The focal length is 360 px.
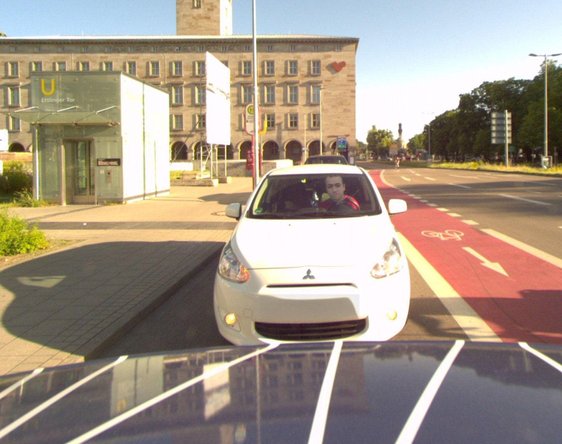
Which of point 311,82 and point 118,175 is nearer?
point 118,175

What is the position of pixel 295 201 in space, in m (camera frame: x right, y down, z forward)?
(0.23, -0.28, 4.79)

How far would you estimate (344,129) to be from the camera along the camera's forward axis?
176 feet

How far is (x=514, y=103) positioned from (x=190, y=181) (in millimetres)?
68908

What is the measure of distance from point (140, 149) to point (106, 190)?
9.97 ft

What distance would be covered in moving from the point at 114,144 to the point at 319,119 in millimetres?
45523

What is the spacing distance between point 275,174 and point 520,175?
696 inches

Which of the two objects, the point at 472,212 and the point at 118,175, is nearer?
the point at 472,212

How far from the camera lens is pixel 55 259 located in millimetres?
6647

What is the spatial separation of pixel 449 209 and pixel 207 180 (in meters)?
13.2

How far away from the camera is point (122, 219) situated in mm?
10289

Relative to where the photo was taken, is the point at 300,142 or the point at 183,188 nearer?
the point at 183,188

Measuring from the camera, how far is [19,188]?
1610cm

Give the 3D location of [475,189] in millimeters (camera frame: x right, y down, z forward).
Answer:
(8910, -1407, 15135)

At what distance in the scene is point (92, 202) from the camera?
1300 centimetres

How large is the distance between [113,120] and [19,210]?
3.88 m

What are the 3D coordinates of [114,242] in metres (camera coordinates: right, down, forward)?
(-3.11, 0.31, 7.74)

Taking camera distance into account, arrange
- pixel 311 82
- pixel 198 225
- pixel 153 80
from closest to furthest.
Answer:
1. pixel 198 225
2. pixel 311 82
3. pixel 153 80

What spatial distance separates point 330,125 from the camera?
53.8 m

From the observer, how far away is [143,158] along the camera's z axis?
44.2 feet

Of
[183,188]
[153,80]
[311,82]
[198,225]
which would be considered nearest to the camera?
[198,225]

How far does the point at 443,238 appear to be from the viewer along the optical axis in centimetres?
688

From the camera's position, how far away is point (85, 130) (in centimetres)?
1211
